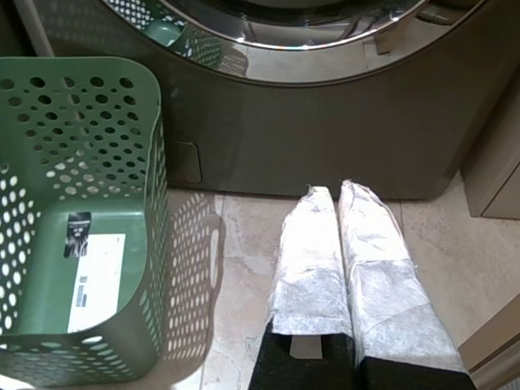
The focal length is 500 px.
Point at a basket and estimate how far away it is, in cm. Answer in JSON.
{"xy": [37, 130], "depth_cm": 72.7}
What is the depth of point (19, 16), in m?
0.668
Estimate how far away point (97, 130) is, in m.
0.743
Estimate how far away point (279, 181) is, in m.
0.876
